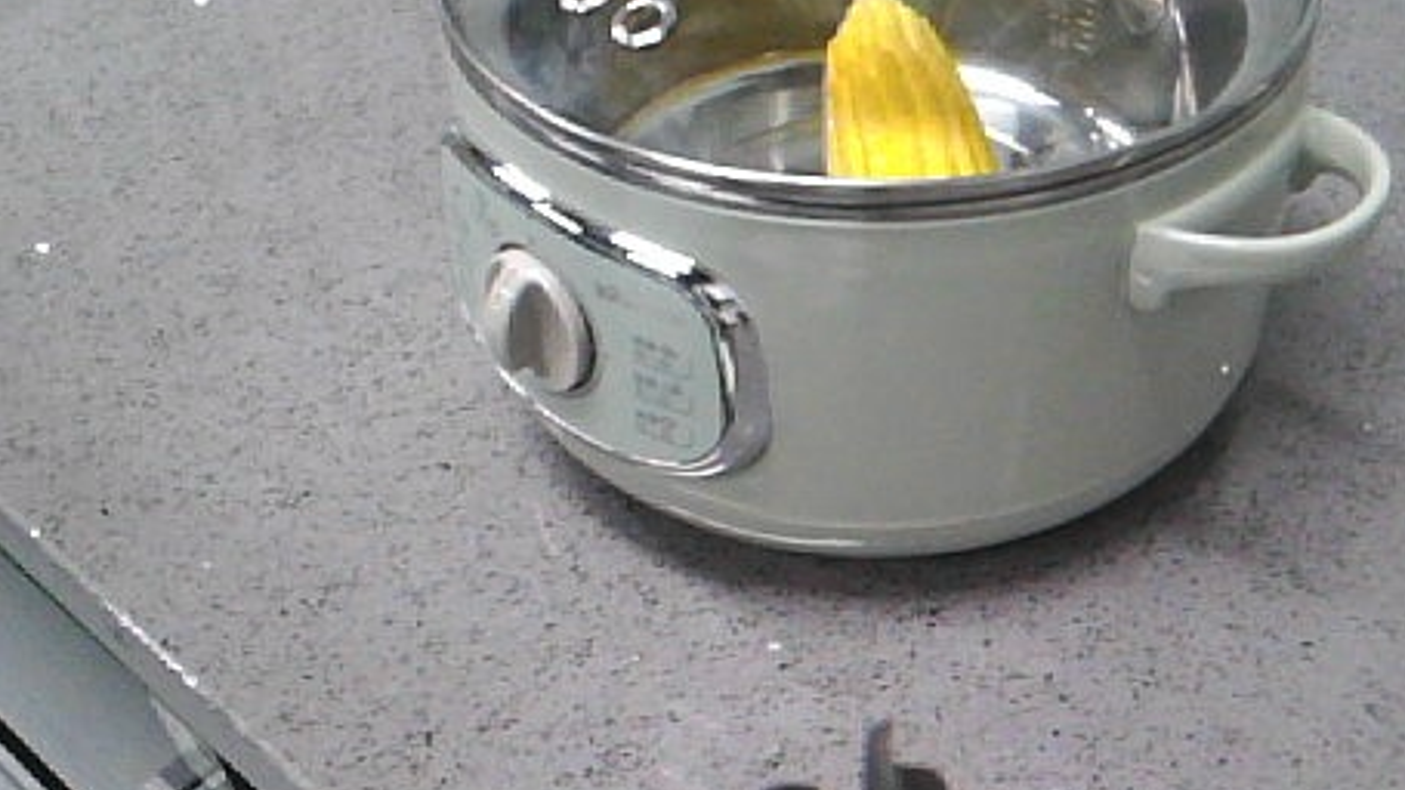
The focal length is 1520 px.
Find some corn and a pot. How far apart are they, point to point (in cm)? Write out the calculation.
Corn: at (903, 115), depth ≈ 44.0 cm
Pot: at (807, 359), depth ≈ 36.4 cm
Offset across the image ≈ 8.1 cm
Depth offset = 44.0 - 36.4 = 7.6 cm
Distance = sqrt(offset across the image^2 + depth offset^2) = sqrt(8.1^2 + 7.6^2) = 11.1 cm
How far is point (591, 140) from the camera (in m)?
0.355
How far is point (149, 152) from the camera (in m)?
0.595
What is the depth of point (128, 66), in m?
0.641
